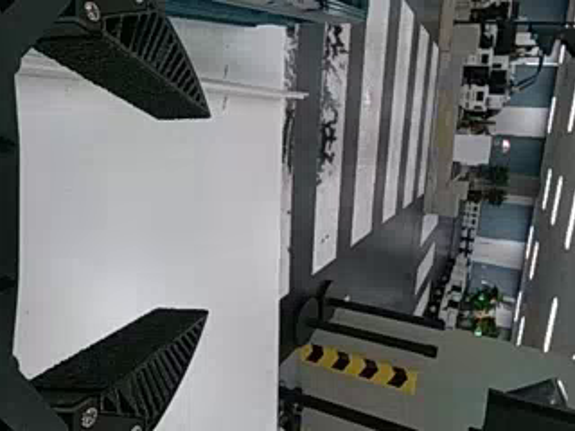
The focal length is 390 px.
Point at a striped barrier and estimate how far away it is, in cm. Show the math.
Location: (383, 374)
Edge pixels: (300, 349), (416, 384)
Size in pixels = √((416 - 300)² + (384 - 349)²) = 121 px
Actual size ≈ 78.5 cm
Distance from the camera = focal length · actual size / size in pixels = 390 · 78.5 / 121 = 253.0 cm
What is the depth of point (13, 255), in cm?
12.8
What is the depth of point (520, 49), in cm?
1012.6
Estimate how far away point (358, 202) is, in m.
3.349
